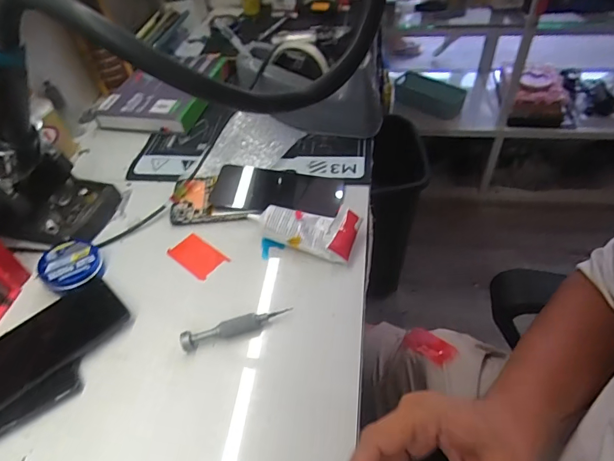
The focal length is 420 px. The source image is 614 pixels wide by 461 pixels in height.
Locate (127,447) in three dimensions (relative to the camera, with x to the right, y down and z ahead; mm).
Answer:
(-153, 184, 356)

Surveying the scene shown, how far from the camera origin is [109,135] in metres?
0.68

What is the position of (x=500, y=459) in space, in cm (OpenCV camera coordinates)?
(12.1, 14.2, 26.1)

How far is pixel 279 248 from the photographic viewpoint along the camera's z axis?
48.0cm

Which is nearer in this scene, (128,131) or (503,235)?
(128,131)

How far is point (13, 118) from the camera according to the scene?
43.3 cm

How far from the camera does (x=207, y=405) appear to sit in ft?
1.22

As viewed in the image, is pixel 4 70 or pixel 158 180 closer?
pixel 4 70

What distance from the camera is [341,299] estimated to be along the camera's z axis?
16.77 inches

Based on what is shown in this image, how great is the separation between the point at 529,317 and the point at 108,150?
25.81 inches

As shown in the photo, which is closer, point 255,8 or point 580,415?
point 580,415

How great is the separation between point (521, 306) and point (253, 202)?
1.248 feet

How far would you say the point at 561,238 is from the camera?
4.914 feet

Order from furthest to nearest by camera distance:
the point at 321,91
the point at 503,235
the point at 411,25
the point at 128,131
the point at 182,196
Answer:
the point at 503,235, the point at 411,25, the point at 128,131, the point at 182,196, the point at 321,91

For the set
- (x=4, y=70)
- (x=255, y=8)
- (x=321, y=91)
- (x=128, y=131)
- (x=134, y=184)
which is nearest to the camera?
(x=321, y=91)

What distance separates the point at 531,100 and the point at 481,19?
35.8cm

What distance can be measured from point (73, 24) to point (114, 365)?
298 mm

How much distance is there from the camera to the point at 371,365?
23.83 inches

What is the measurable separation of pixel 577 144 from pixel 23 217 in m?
1.76

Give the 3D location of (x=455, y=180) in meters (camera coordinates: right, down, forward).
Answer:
(0.537, -0.179, 1.517)

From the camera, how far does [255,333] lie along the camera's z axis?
408 mm

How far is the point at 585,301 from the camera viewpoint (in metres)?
0.39

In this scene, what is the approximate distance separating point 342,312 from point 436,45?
89.67 inches
